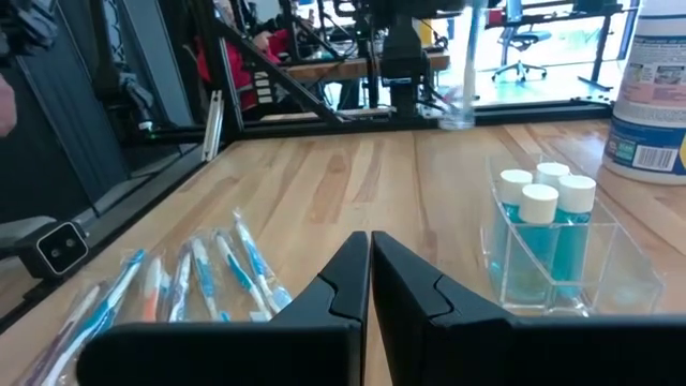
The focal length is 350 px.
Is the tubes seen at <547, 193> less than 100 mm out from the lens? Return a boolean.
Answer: false
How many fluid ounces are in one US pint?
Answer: There are 16 US fluid ounces in one US pint.
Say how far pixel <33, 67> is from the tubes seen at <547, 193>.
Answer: 2789 mm
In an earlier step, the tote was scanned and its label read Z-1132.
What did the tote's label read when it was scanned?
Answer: The tote's label read Z-1132.
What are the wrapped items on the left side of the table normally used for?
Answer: Cleaning teeth
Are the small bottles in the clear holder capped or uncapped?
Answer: Capped
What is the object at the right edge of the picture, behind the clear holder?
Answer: It is a large white plastic container with a blue and pink printed label and a barcode.
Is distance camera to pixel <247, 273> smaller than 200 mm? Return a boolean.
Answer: false
